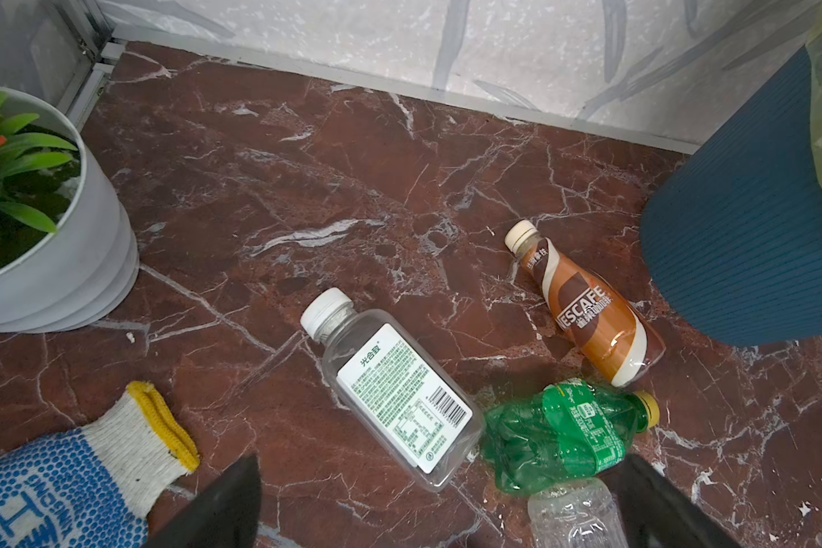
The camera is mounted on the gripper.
Comparing the crushed green bottle near [560, 434] and the white flower pot near [67, 282], the smaller distance from the camera belongs to the white flower pot.
The length of the labelled bottle near [386, 377] is about 15.7 centimetres.
The distance between the lens and the labelled bottle near [386, 377] is 28.6 centimetres.
